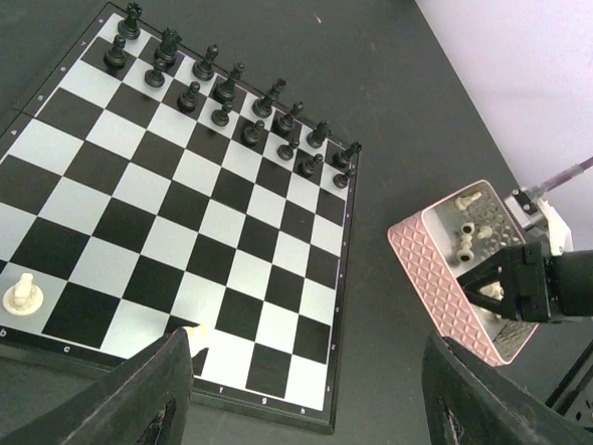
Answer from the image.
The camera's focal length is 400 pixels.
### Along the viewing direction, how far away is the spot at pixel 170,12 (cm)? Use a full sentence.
The picture puts the spot at pixel 170,12 at a depth of 38.5 centimetres.

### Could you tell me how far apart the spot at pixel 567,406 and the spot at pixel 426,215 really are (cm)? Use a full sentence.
The estimated distance from the spot at pixel 426,215 to the spot at pixel 567,406 is 28.9 centimetres.

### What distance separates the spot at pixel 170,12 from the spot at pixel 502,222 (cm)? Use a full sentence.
The vector from the spot at pixel 170,12 to the spot at pixel 502,222 has a length of 45.2 centimetres.

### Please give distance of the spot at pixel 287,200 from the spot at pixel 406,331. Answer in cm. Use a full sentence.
As the crow flies, the spot at pixel 287,200 to the spot at pixel 406,331 is 17.6 centimetres.

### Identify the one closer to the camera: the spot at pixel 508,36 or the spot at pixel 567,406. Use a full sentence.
When the spot at pixel 508,36 and the spot at pixel 567,406 are compared by distance to the camera, the closer is the spot at pixel 567,406.

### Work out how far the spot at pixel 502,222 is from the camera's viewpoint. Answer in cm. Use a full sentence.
Relative to the camera, the spot at pixel 502,222 sits at a depth of 49.7 centimetres.

